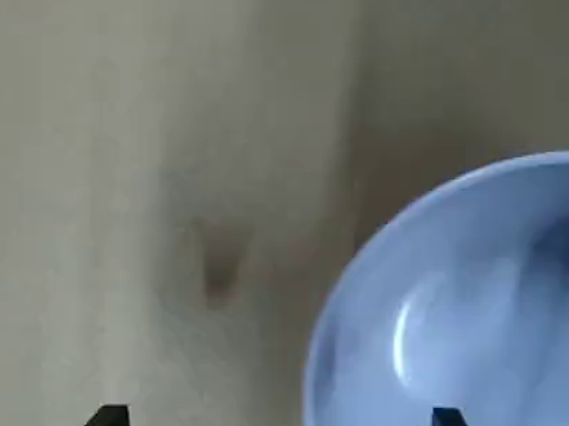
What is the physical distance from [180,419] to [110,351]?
0.037 m

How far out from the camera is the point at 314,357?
6.31 inches

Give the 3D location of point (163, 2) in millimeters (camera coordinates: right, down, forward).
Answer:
(-39, -69, 184)

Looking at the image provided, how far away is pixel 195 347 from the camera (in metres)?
0.200

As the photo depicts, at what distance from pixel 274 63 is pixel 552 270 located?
0.380 feet

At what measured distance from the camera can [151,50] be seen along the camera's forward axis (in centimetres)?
18.6

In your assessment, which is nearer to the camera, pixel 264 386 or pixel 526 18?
pixel 526 18

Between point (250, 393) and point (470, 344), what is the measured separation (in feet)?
0.271

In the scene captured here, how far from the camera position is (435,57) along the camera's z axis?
17.8 cm

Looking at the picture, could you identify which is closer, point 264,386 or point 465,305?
point 465,305

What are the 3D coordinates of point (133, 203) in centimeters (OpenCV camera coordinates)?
(-5.3, -0.3, 19.4)

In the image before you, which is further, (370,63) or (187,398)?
(187,398)

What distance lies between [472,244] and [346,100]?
6.3 centimetres

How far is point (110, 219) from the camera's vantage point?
196 mm

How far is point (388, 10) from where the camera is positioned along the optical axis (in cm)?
17.8

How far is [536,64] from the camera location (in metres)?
0.176

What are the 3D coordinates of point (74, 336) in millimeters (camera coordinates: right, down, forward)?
(-78, 46, 204)

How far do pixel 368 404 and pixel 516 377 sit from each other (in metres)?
0.053

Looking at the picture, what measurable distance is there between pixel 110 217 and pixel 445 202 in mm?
116

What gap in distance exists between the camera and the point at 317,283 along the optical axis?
0.632 feet

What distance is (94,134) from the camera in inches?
7.56
